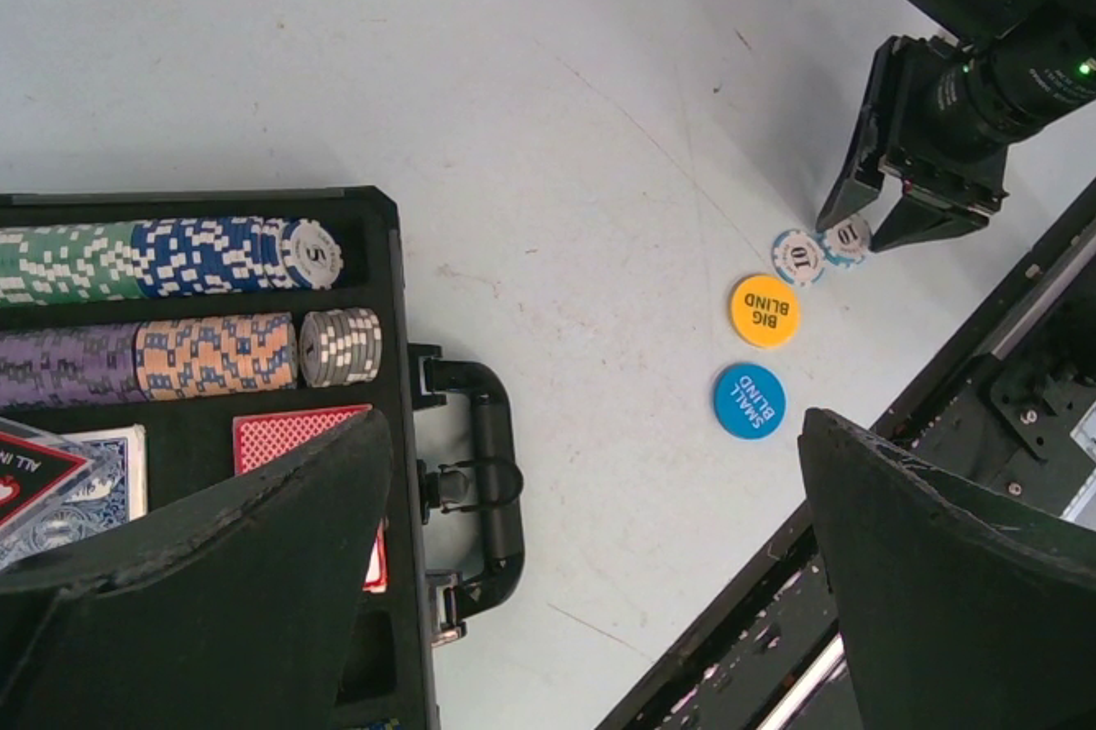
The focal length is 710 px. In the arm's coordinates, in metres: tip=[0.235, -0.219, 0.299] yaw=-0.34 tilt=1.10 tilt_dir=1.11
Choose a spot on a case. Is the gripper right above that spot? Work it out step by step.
Case: pixel (411, 615)
Going straight down, the gripper lands at: (493, 461)
Error right in the picture: about -0.041 m
Error up in the picture: about -0.078 m
Picture right, in the arm's axes = (cos(yaw), sin(yaw)) = (cos(-0.34), sin(-0.34)) = (0.943, -0.333)
Picture up, in the arm's axes = (-sin(yaw), cos(yaw)) = (0.333, 0.943)
Move = error right * picture right + error up * picture up = -0.041 * (0.943, -0.333) + (-0.078) * (0.333, 0.943) = (-0.065, -0.060) m
New position = tip + move = (0.235, -0.219) + (-0.065, -0.060) = (0.170, -0.279) m
Length of the move = sqrt((-0.065)^2 + (-0.060)^2) = 0.088 m
Lined up (within 0.02 m)? 0.088 >= 0.02, so no
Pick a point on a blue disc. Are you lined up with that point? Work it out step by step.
Blue disc: pixel (748, 394)
Going straight down, the gripper lands at: (493, 461)
Error right in the picture: about 0.169 m
Error up in the picture: about 0.045 m
Picture right, in the arm's axes = (cos(yaw), sin(yaw)) = (cos(-0.34), sin(-0.34)) = (0.943, -0.333)
Picture up, in the arm's axes = (-sin(yaw), cos(yaw)) = (0.333, 0.943)
Move = error right * picture right + error up * picture up = 0.169 * (0.943, -0.333) + 0.045 * (0.333, 0.943) = (0.174, -0.014) m
New position = tip + move = (0.235, -0.219) + (0.174, -0.014) = (0.409, -0.233) m
Length of the move = sqrt(0.174^2 + (-0.014)^2) = 0.175 m
Lined up (within 0.02 m)? 0.175 >= 0.02, so no
